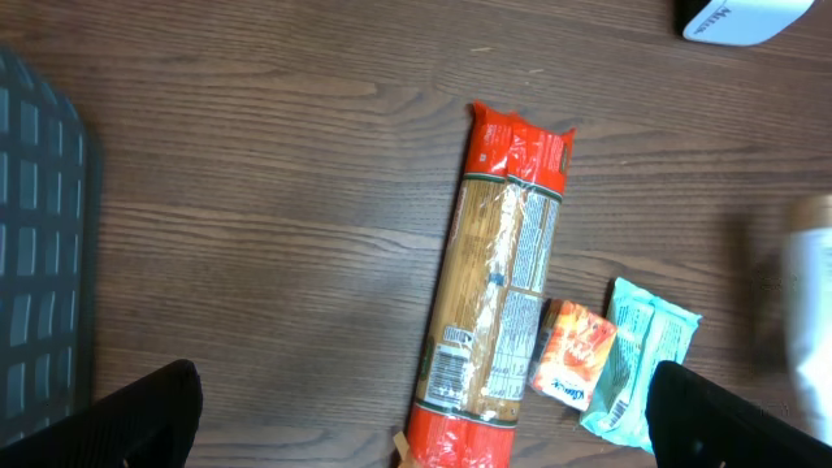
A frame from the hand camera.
**Is it wrong to say the grey grid at x=42, y=129 isn't to the left of the barcode at x=446, y=382? Answer in JSON.**
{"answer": "yes"}

**Which way would a fan aimed from the packet at x=657, y=325 at the barcode at x=446, y=382 push the air, right or left as seen by the camera? Answer in JSON.**
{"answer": "left"}

**With the camera looking straight north, which compass direction, east or west, leads from the packet at x=657, y=325 toward the grey grid at x=42, y=129? Answer in JSON.**
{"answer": "west"}

**If you crop this photo from the top edge downward, is the grey grid at x=42, y=129 the last of the two to be cut away, compared with the packet at x=657, y=325? Answer in JSON.**
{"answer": "no"}

